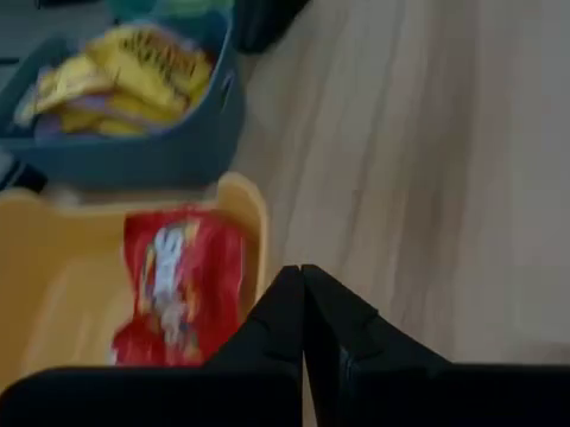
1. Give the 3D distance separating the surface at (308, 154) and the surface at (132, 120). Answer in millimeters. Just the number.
99
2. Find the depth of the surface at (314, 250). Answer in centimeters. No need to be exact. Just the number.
19
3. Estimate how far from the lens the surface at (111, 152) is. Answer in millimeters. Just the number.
201
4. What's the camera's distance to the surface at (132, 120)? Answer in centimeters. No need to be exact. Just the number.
20
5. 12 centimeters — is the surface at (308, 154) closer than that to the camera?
No
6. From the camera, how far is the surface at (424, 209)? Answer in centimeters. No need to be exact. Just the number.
19
